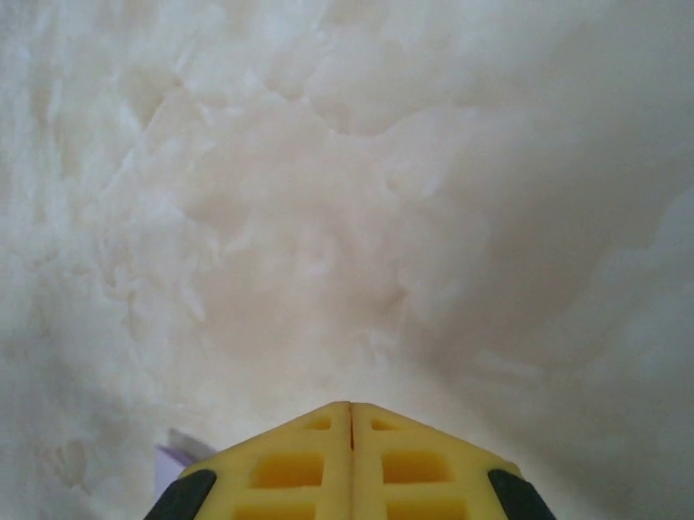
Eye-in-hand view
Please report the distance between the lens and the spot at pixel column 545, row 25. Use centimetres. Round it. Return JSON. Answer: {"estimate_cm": 9}
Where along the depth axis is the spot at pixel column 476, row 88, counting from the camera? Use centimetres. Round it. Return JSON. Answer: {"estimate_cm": 10}
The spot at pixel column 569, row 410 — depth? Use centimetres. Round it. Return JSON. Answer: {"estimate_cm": 9}
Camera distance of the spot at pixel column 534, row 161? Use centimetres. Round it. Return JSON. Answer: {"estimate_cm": 9}
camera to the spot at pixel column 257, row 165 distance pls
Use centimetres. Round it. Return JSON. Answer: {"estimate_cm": 14}
